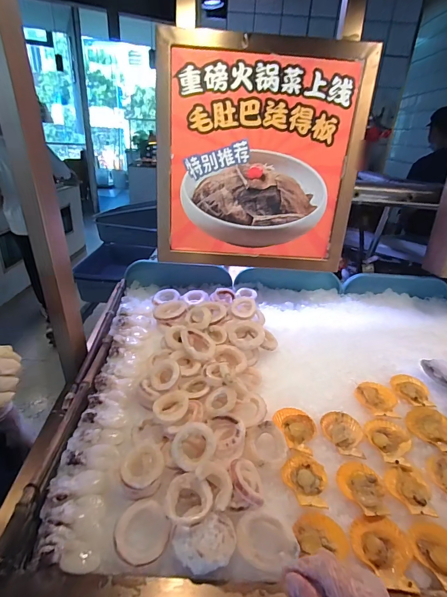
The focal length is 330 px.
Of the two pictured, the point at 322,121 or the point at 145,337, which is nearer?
the point at 322,121

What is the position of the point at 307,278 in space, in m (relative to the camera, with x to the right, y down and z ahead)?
(0.193, -0.046, 0.769)

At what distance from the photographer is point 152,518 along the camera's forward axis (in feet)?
1.284

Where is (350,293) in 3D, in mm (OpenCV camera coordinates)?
(295, -11, 773)

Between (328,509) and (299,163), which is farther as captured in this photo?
(299,163)

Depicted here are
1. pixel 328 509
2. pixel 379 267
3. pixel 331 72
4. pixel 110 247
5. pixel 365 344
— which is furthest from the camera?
pixel 110 247

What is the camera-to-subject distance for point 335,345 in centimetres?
65.1

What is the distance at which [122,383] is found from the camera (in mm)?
544

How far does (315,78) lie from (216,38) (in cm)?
16.5

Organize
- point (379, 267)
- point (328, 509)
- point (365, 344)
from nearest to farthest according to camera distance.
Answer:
point (328, 509), point (365, 344), point (379, 267)

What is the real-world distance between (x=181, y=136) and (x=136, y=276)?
33.7 cm

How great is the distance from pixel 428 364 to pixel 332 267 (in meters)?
0.235

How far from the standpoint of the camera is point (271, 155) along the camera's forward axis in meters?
0.572

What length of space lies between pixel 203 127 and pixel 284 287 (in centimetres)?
38.4

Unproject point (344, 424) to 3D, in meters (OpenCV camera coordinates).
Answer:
(0.182, 0.189, 0.502)

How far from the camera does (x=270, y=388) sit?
554 mm

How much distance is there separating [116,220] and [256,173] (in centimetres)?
168.6

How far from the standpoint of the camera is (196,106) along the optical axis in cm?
54.3

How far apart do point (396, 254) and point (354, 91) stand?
753 mm

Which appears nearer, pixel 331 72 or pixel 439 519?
pixel 439 519

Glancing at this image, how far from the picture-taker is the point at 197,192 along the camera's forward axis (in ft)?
1.948

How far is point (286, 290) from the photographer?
2.549 ft

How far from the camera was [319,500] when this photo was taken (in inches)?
16.58
